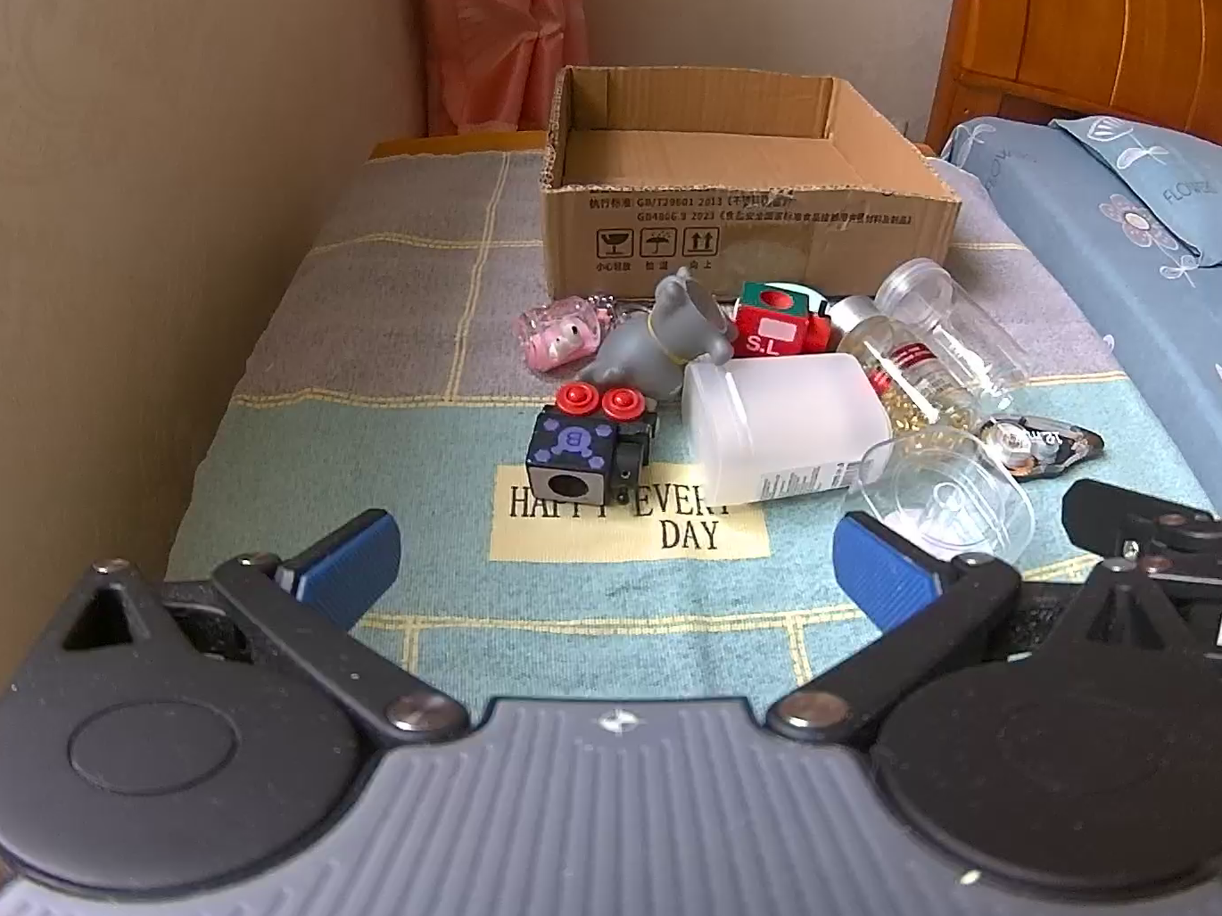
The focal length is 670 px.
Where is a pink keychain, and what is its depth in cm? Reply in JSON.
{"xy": [558, 334], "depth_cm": 34.6}
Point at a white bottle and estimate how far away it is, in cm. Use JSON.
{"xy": [781, 426], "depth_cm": 27.3}
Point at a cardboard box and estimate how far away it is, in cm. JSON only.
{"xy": [761, 204], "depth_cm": 35.7}
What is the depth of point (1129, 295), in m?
0.63
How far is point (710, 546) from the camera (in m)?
0.28
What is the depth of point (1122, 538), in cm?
12.2
